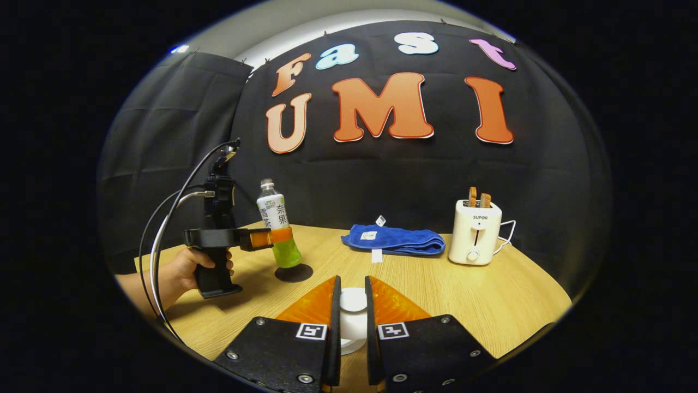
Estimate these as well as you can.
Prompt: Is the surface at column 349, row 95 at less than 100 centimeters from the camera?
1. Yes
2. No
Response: 1

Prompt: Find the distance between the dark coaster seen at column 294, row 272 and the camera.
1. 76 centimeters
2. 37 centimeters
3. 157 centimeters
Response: 2

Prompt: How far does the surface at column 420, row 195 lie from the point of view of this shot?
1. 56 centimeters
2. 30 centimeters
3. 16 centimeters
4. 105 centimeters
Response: 1

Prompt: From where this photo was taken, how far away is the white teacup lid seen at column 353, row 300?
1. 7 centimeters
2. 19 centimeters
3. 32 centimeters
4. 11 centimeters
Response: 4

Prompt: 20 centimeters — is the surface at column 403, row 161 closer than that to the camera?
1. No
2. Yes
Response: 1

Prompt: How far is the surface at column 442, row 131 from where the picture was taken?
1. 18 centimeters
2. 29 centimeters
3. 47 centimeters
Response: 3

